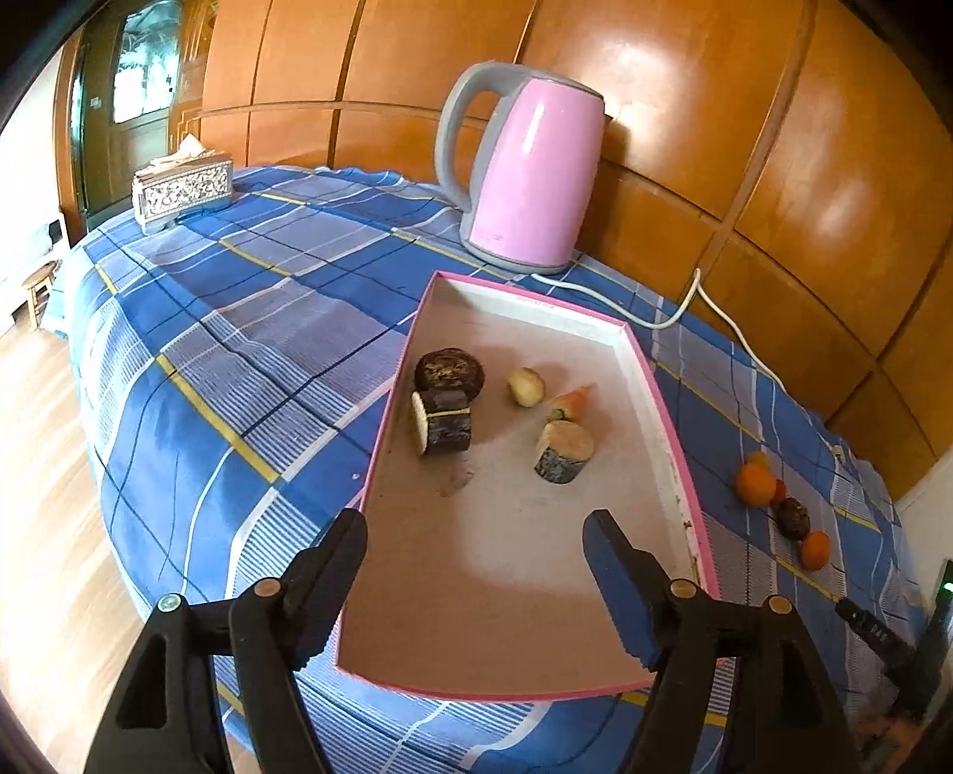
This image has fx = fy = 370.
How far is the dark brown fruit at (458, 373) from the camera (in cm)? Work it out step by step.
Physical size ≈ 4.2 cm
Endpoints: (416, 365), (484, 379)
Size in pixels = √((484 - 416)² + (379 - 365)²) = 69 px
Distance from the camera = focal length · physical size / size in pixels = 370 · 4.2 / 69 = 22.5 cm
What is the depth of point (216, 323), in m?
0.235
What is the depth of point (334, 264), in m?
0.334
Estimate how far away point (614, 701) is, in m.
0.130
